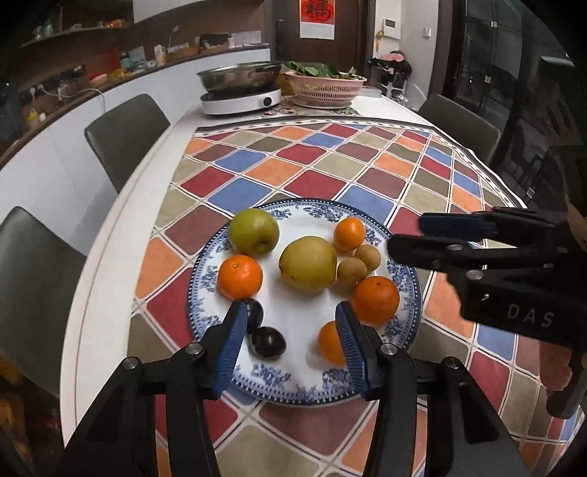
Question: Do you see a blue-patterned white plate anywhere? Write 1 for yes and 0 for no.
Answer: 1

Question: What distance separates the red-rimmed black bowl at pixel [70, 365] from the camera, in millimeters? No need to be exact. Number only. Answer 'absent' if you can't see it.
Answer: absent

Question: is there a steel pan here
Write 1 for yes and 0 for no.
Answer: 1

